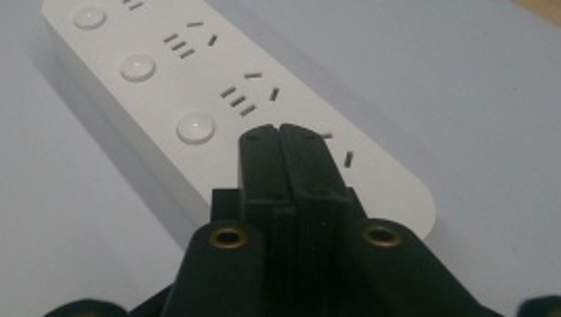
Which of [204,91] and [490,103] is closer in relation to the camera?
[204,91]

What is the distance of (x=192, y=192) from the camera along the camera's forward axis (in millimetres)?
169

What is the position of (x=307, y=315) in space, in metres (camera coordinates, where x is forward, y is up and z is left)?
(0.079, -0.026, -0.004)

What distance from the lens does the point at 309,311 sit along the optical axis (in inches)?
3.08

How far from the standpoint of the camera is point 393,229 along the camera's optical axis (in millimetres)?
74

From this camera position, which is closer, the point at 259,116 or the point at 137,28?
the point at 259,116

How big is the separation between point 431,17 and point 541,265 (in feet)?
0.484

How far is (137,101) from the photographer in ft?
0.597

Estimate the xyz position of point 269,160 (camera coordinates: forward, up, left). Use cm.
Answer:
(8.6, 0.0, 0.2)

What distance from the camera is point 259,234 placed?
0.071m

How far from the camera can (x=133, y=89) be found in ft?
0.606

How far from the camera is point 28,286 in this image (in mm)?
168

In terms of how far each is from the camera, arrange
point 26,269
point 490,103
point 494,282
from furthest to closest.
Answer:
1. point 490,103
2. point 494,282
3. point 26,269

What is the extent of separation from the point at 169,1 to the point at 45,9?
60mm

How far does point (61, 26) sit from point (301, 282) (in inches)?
7.19

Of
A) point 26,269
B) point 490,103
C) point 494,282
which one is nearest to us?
point 26,269

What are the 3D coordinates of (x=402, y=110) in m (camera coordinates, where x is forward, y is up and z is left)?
(0.234, 0.024, -0.060)

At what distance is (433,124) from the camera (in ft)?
0.758

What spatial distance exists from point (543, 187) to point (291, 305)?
181mm

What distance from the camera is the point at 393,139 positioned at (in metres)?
0.224

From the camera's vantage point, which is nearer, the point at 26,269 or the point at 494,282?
the point at 26,269

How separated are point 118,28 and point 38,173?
0.075 meters

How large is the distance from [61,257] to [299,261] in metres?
0.136
